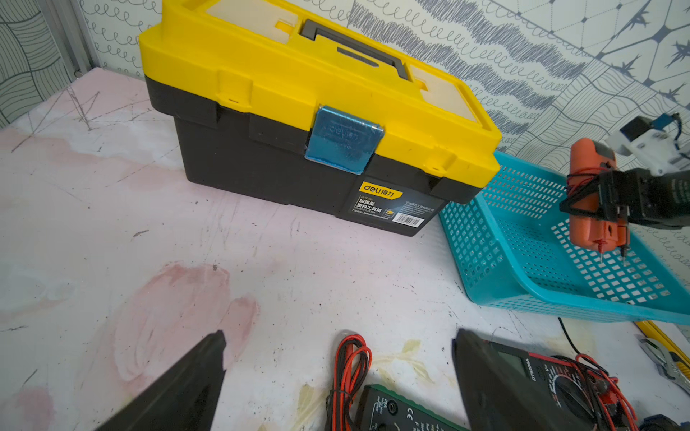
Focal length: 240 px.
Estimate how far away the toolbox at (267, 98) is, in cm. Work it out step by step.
Physical size ≈ 33.3 cm
Endpoints: (143, 67), (493, 154)
Apparent size = √((493 - 143)² + (154 - 67)²) = 361 px
Distance from the camera = focal length · physical size / apparent size = 240 · 33.3 / 361 = 22.1 cm
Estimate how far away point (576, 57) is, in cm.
41.0
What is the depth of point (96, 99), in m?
0.34
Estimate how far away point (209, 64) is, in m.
0.20
